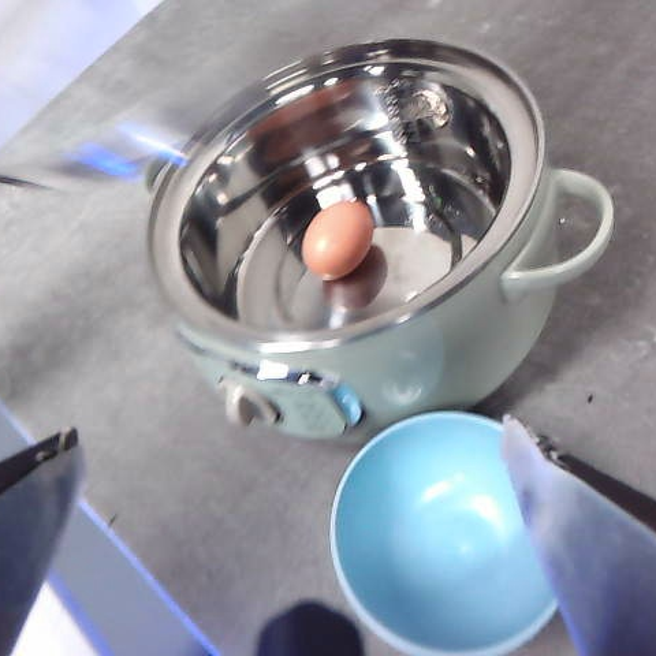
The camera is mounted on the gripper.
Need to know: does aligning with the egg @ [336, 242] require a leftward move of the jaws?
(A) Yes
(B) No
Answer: B
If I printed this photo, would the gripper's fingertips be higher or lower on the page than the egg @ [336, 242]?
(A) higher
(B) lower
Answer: B
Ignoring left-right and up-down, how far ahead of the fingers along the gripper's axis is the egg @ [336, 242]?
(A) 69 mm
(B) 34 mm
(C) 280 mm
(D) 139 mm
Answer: C
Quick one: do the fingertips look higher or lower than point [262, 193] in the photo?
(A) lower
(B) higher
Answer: A
